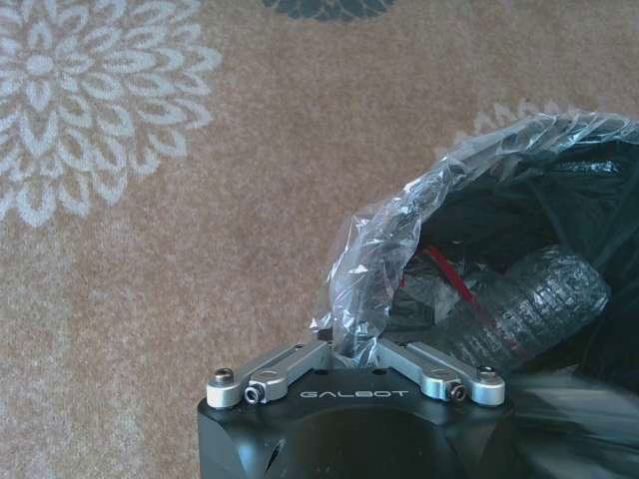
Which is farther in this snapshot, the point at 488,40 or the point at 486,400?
the point at 488,40

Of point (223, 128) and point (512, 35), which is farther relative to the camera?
point (512, 35)

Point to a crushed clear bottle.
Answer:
[534, 304]

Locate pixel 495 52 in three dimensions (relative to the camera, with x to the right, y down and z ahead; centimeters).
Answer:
(28.0, -30.8, 62.0)

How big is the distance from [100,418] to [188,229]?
8.67 inches

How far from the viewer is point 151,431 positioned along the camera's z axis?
40.1cm

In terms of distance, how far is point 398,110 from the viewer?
56.1 cm

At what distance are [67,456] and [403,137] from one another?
0.541 m

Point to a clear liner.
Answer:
(399, 240)

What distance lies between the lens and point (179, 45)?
0.536m

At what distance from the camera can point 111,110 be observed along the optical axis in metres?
0.497

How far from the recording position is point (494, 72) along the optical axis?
608 millimetres

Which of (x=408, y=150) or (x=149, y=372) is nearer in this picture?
(x=149, y=372)

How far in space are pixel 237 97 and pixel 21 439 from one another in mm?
456

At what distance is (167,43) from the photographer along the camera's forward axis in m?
0.534

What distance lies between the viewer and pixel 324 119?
1.767ft

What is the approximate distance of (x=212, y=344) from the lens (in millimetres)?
435

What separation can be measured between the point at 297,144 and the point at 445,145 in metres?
0.213

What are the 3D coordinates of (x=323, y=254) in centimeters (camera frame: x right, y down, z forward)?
(0.5, 1.2, 48.4)
